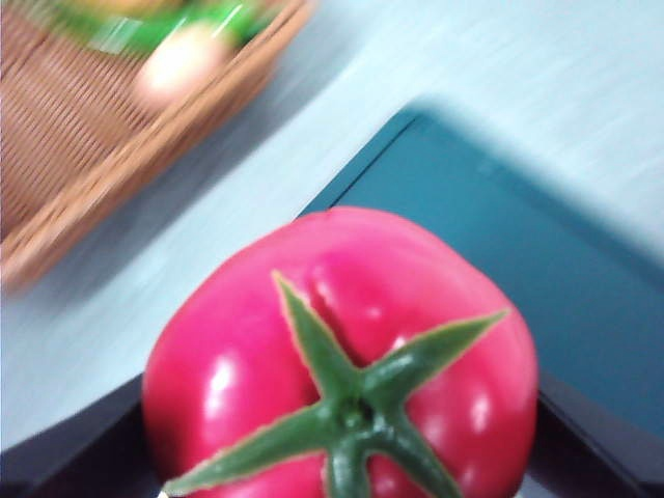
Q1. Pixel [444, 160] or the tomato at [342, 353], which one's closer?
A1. Should be the tomato at [342, 353].

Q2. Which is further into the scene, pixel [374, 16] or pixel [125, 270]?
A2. Pixel [374, 16] sits farther back.

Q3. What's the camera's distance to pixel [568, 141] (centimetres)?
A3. 32.4 centimetres, roughly.

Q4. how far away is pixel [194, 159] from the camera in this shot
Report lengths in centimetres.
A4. That's 32.5 centimetres.

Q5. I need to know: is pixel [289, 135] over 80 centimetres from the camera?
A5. no

